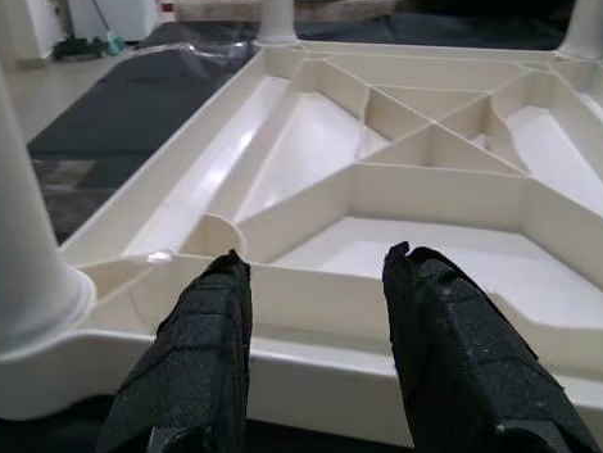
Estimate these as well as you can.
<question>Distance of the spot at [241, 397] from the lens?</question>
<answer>approx. 7.7 cm</answer>
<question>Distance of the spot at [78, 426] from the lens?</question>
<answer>approx. 18.5 cm</answer>
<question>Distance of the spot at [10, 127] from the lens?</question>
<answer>approx. 15.3 cm</answer>
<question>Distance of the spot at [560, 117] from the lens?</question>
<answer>approx. 42.2 cm</answer>
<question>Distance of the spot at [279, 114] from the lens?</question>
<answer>approx. 39.6 cm</answer>
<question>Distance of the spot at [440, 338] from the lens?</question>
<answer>approx. 7.4 cm</answer>
